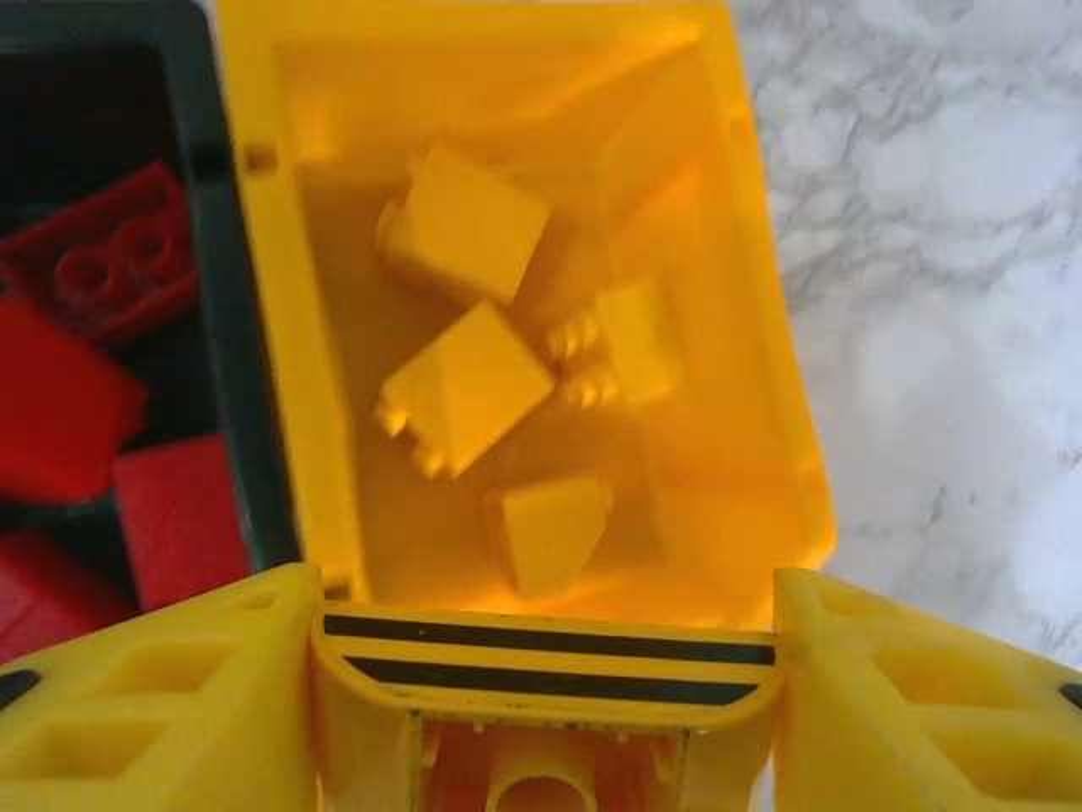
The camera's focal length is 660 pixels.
Query: For an observer opposite the camera and looking at it, does the yellow lego located at [475, 381] appear to the left of the red lego located at [107, 266]?
Result: yes
Query: If the arm must stay on the far side of the red lego located at [107, 266] from the yellow lego located at [475, 381], which side of the red lego located at [107, 266] should it be on, left or right?
Result: left
